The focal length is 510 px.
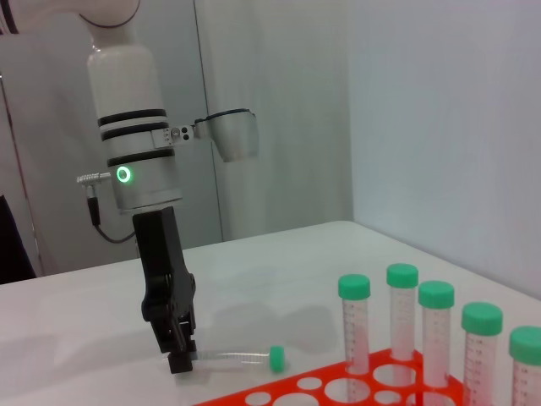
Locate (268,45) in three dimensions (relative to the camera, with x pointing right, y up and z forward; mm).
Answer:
(-20, 395, 1275)

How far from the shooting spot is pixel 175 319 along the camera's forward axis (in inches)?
16.88

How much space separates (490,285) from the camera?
0.635m

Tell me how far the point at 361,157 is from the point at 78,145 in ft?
4.409

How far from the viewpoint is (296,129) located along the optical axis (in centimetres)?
119.4

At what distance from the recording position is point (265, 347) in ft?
1.690

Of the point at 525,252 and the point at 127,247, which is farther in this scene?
the point at 127,247

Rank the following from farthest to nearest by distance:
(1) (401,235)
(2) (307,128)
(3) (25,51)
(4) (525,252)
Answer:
(3) (25,51)
(2) (307,128)
(1) (401,235)
(4) (525,252)

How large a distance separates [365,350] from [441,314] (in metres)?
0.064

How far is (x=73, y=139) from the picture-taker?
1891 millimetres

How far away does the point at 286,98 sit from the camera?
3.998ft

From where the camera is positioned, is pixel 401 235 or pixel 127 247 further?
pixel 127 247

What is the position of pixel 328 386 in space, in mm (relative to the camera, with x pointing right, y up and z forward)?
(37, -128, 362)

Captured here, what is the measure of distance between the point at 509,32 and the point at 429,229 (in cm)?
29.0

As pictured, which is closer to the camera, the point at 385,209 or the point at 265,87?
the point at 385,209

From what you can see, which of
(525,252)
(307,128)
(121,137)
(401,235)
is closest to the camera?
(121,137)

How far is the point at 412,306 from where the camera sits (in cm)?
37.1

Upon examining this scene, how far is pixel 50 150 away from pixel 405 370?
1.791 metres

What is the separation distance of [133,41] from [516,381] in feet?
1.198

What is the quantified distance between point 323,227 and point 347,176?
0.145 metres

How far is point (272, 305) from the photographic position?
1.990ft

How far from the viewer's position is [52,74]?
1.819m

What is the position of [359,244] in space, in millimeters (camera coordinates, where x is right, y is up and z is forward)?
(132, -64, 807)
